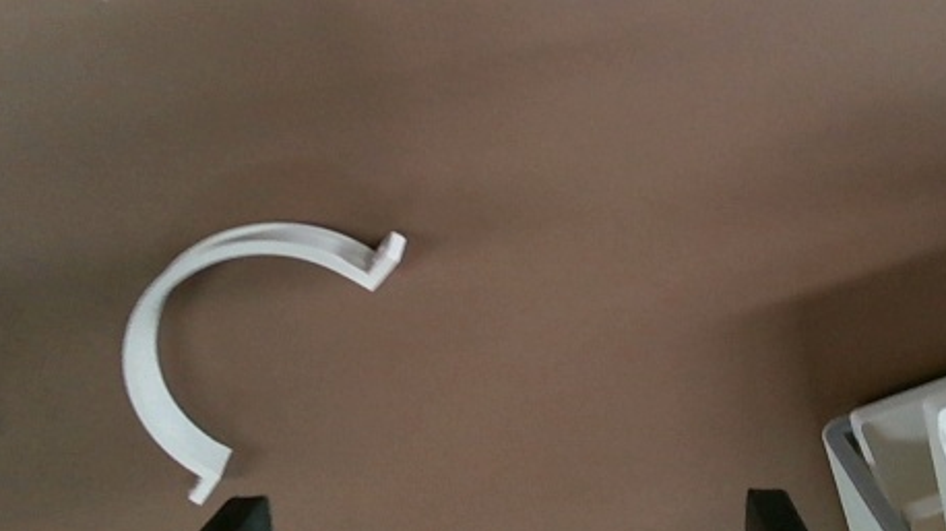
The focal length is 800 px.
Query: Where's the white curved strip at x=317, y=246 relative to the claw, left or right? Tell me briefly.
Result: Left, no doubt.
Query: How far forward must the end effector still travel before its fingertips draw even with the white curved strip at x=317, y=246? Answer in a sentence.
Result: That'd be 25.3cm.
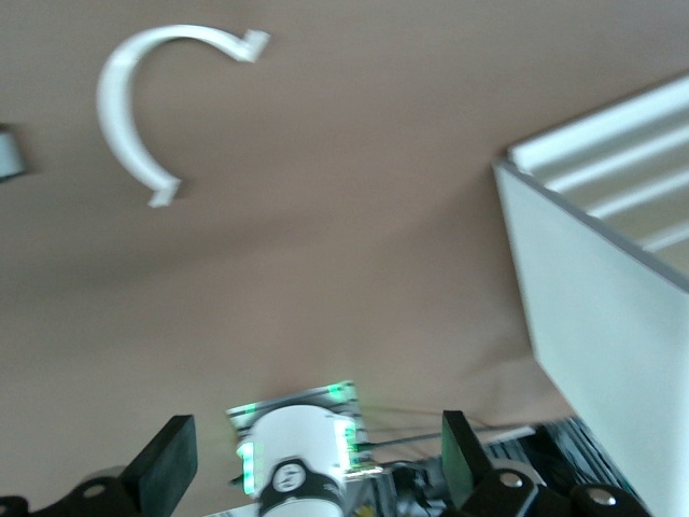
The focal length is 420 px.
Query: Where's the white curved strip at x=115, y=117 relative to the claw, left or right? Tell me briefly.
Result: Left, no doubt.
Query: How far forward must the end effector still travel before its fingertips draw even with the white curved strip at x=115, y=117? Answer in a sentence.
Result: That'd be 24.5cm.
